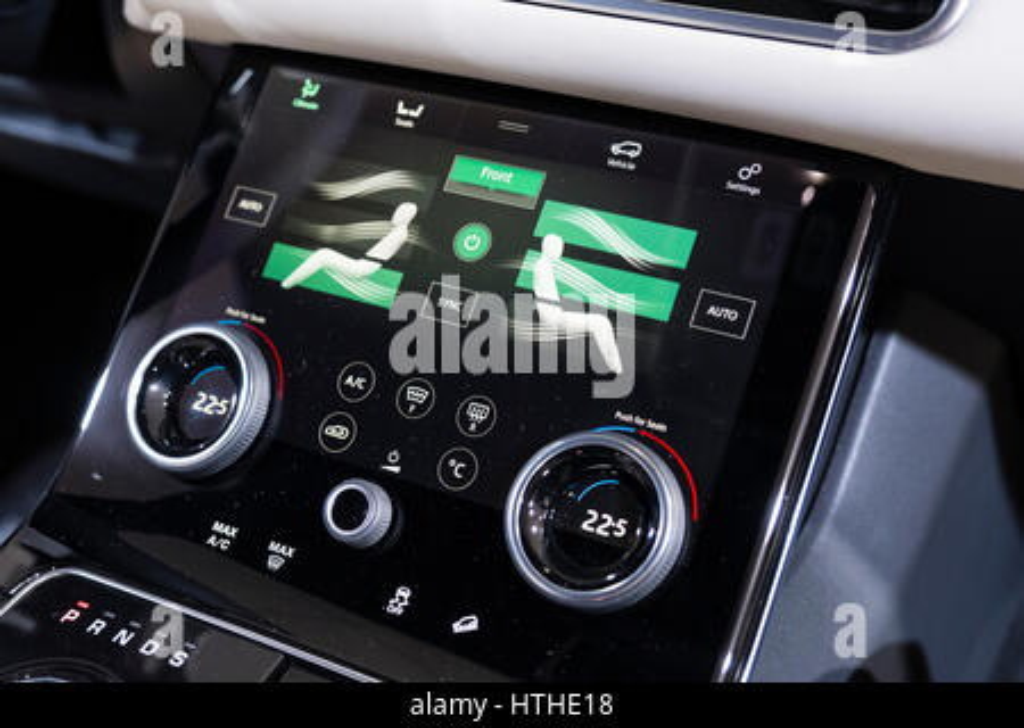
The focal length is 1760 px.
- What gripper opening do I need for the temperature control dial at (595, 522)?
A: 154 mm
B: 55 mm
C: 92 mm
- B
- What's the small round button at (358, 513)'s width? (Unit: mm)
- 22 mm.
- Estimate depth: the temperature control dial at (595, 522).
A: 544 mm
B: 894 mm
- A
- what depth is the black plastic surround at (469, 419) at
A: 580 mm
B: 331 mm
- A
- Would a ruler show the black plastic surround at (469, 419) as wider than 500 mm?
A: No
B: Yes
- A
